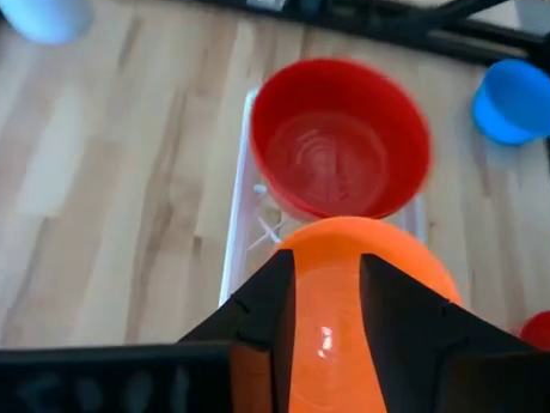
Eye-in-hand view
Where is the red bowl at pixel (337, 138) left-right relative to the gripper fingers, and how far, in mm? Right: 20 mm
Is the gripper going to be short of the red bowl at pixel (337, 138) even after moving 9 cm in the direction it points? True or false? True
